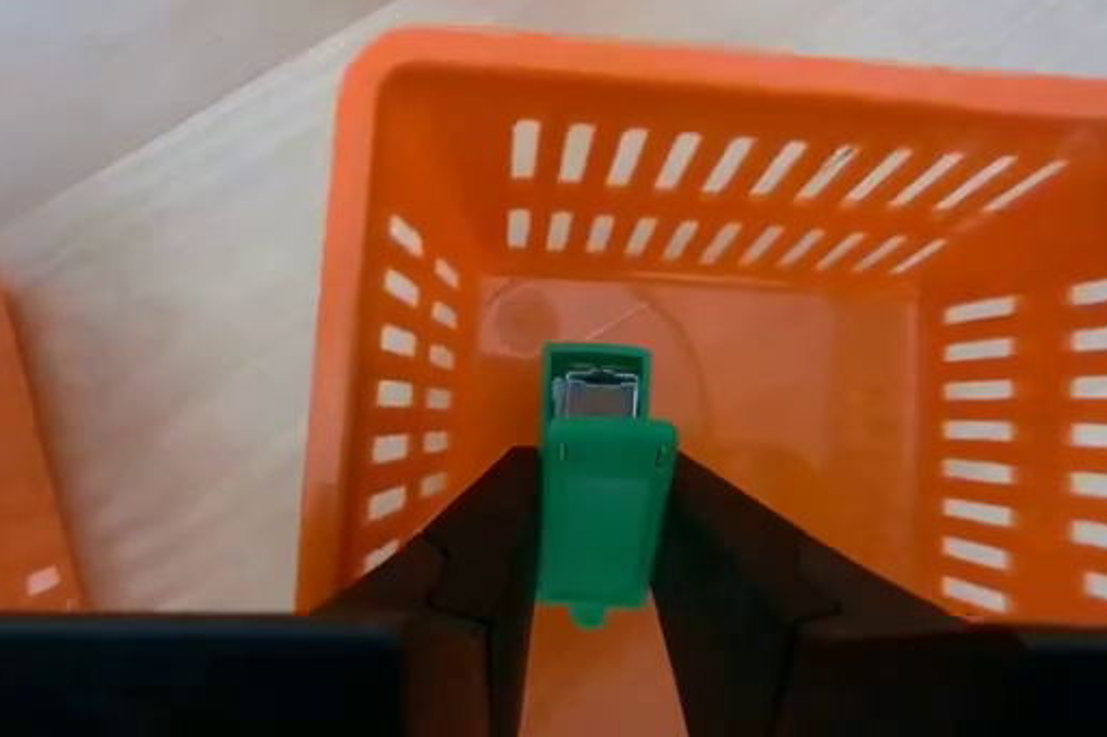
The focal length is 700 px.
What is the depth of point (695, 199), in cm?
10.6
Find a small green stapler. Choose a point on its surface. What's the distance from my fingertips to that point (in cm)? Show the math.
Where the fingertips would meet: pixel (587, 478), depth ≈ 11.0 cm
Small green stapler: pixel (597, 526), depth ≈ 9.4 cm
Forward = object depth - fingertip depth = 9.4 - 11.0 = -1.6 cm
Right of the fingertips ≈ 0.0 cm
Down from the fingertips ≈ 0.4 cm
Distance = √(forward² + right² + down²) = √((-1.6)² + 0.0² + 0.4²) = 1.6 cm
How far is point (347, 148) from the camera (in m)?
0.077
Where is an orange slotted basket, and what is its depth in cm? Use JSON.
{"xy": [690, 76], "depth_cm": 8.0}
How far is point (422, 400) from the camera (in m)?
0.108
